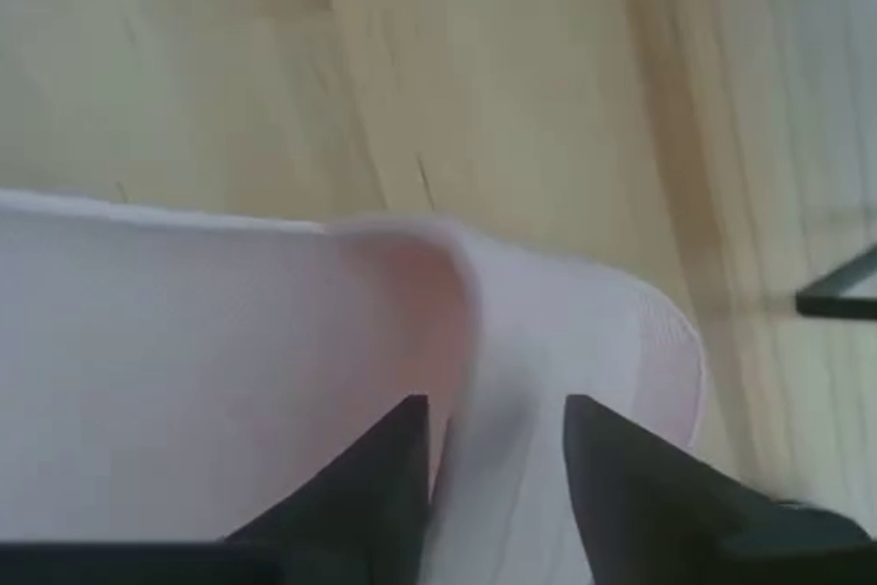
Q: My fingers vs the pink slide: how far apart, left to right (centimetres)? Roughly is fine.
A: Left by 8 centimetres.
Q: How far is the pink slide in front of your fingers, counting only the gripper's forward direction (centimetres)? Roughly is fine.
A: Around 2 centimetres.
